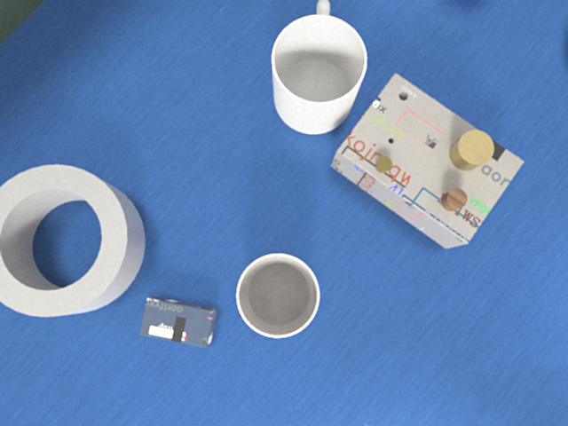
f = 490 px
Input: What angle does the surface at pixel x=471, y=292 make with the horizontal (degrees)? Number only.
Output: 0
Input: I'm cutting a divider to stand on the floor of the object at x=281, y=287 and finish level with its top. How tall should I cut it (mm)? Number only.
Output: 74
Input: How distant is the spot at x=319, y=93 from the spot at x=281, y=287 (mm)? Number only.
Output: 171
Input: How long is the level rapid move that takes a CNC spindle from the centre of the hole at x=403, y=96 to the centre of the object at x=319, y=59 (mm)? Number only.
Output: 70
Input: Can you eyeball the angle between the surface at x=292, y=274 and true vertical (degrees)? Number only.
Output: 89
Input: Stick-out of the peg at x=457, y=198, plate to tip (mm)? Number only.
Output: 14
